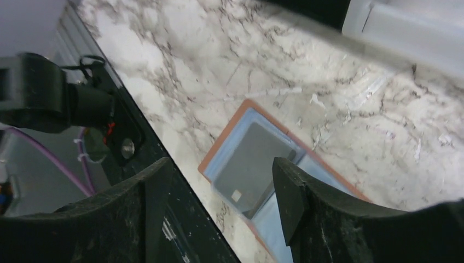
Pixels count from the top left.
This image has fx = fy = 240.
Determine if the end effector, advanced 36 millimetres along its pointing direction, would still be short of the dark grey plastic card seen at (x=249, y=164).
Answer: Yes
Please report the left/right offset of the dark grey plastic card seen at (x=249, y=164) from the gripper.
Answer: 0.9 inches right
